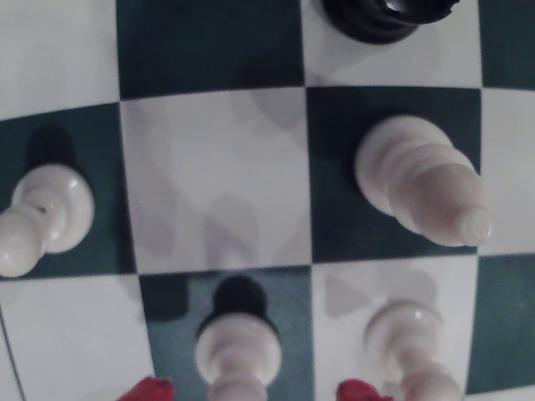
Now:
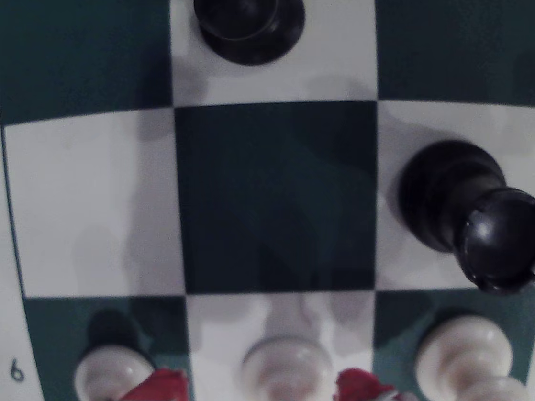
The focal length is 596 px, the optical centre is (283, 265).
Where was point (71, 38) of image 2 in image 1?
out of view
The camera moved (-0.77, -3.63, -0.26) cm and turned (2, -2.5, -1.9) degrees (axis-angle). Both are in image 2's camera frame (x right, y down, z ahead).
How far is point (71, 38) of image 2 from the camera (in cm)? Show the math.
In image 1: out of view, so can't triangulate
Depth ≈ 9.9 cm
